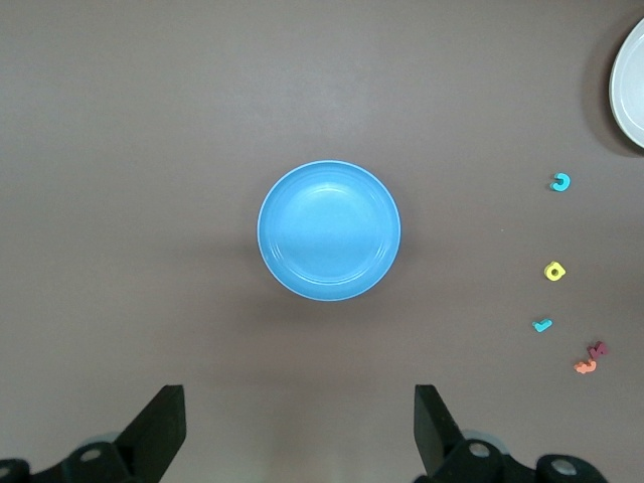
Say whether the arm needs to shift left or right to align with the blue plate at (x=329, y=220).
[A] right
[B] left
A
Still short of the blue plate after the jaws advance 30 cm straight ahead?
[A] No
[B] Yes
B
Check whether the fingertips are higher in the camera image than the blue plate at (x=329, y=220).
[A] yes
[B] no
B
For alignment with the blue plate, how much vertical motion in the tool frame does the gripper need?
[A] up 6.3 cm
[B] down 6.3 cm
A
